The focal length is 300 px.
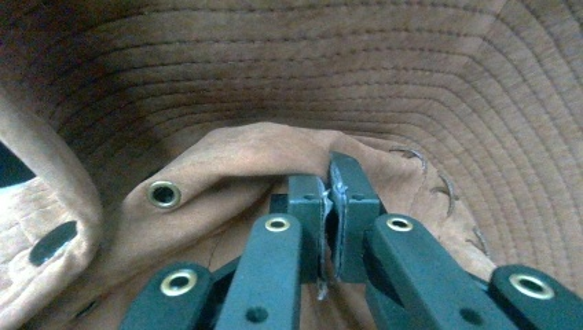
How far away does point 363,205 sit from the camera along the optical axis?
0.079 metres

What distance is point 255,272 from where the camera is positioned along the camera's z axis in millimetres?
58

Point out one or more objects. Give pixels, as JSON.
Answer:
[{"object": "stitched brim", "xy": [440, 76]}, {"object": "brown cloth", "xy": [275, 147]}]
